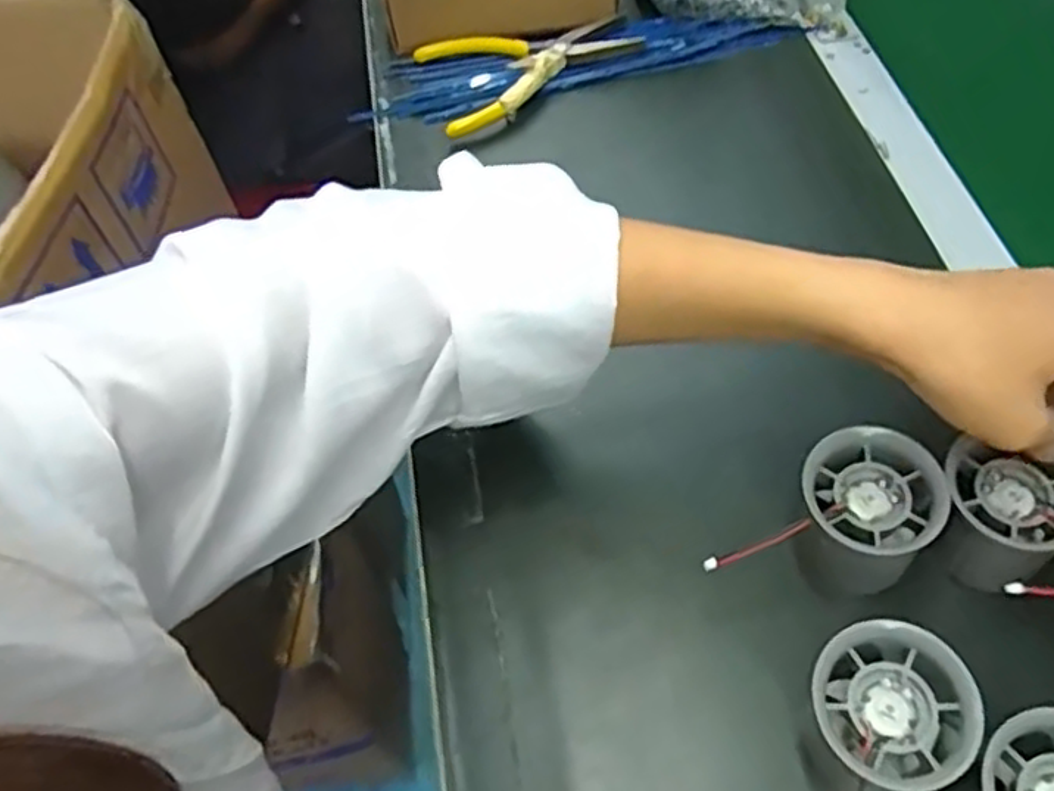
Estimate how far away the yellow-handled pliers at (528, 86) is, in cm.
59.2
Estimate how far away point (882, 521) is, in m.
0.35
